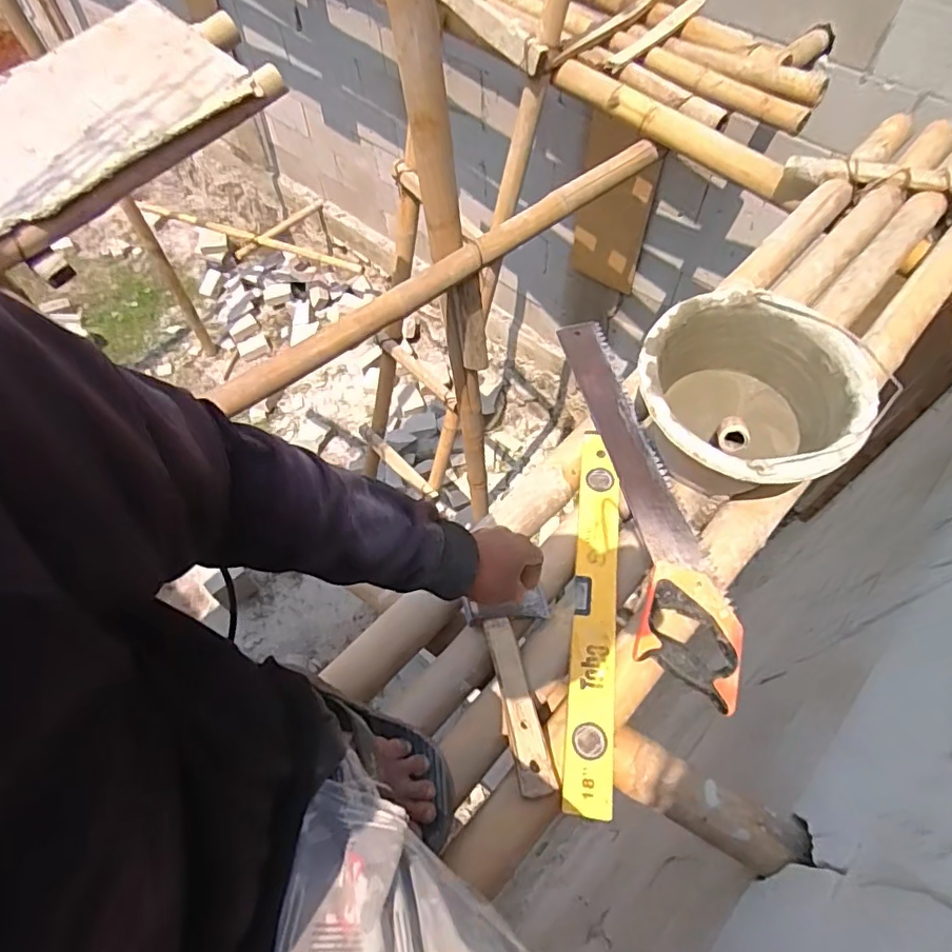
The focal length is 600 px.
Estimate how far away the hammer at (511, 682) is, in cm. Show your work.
Opposite edges: (505, 607), (538, 799)
Actual size across the view ≈ 21.8 cm
Size in pixels = √((538 − 505)² + (799 − 607)²) = 195 px
Depth = focal length × actual size / size in pixels = 600 × 21.8 / 195 = 67.1 cm
